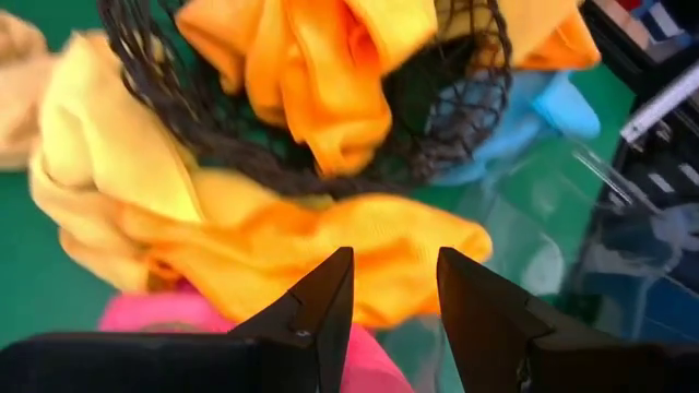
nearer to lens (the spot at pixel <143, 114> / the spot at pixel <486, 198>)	the spot at pixel <143, 114>
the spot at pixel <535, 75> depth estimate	302 mm
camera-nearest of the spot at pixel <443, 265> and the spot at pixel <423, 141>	the spot at pixel <443, 265>
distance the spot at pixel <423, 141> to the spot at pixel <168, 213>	229 mm
